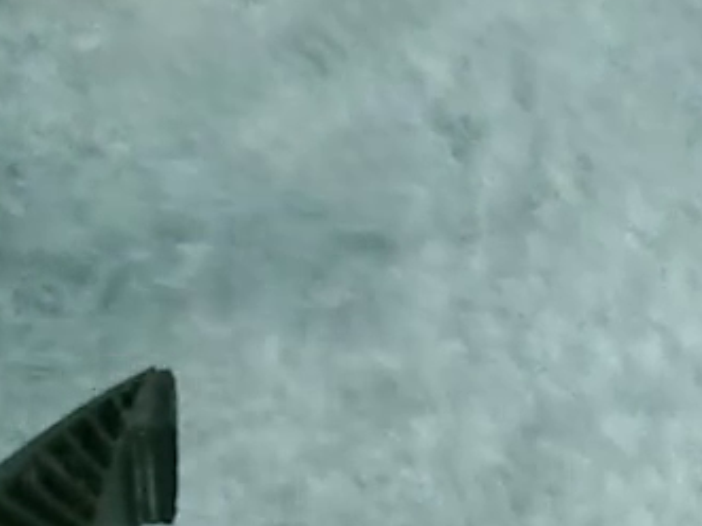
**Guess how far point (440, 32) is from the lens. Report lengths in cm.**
Looks like 17.7 centimeters.

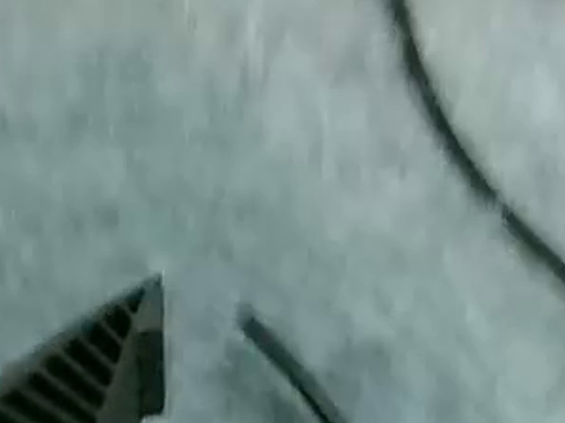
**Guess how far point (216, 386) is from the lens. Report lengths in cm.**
Looks like 18.1 centimeters.

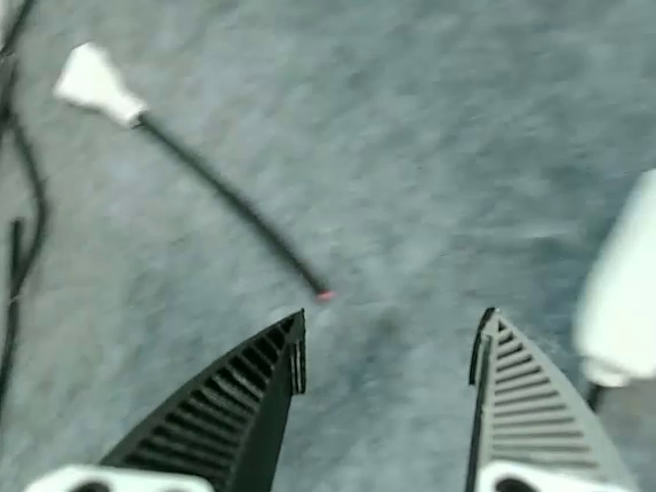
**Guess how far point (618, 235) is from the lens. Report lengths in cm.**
Looks like 14.4 centimeters.

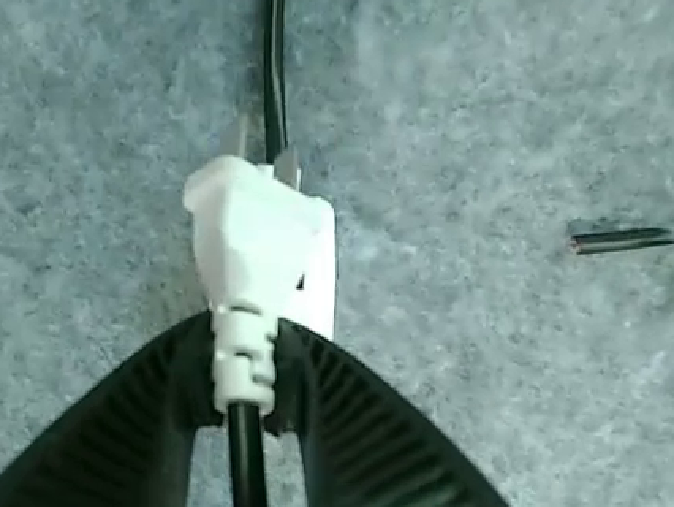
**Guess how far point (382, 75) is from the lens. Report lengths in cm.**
Looks like 17.8 centimeters.

